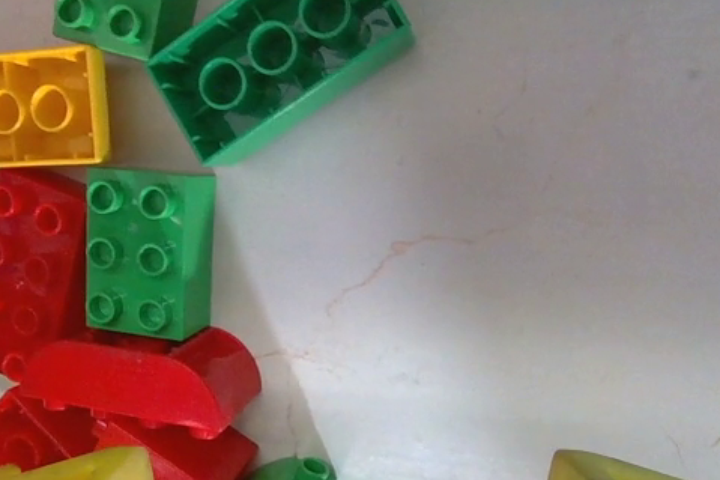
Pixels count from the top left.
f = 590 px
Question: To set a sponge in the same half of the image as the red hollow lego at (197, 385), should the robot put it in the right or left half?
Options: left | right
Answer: left

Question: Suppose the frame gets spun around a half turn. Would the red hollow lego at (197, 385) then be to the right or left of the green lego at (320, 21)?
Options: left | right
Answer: right

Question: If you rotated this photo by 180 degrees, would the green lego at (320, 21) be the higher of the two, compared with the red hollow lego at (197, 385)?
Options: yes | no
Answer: no

